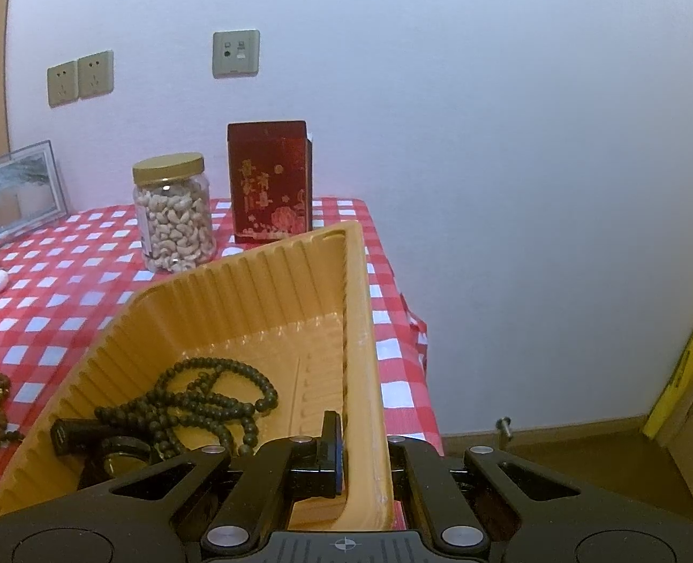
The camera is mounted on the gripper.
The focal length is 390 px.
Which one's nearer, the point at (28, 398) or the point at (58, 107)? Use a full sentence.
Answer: Checking the point at (28, 398) against the point at (58, 107), the one with less depth is the point at (28, 398).
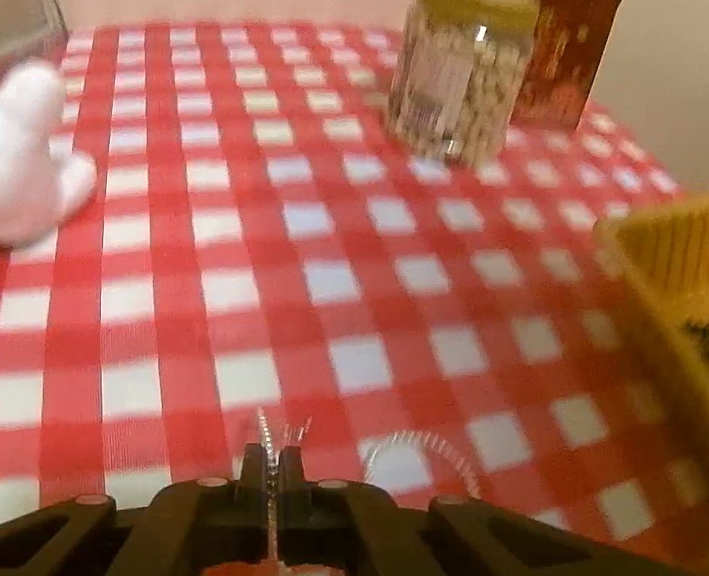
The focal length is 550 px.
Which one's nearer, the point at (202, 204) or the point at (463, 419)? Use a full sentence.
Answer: Checking the point at (202, 204) against the point at (463, 419), the one with less depth is the point at (463, 419).
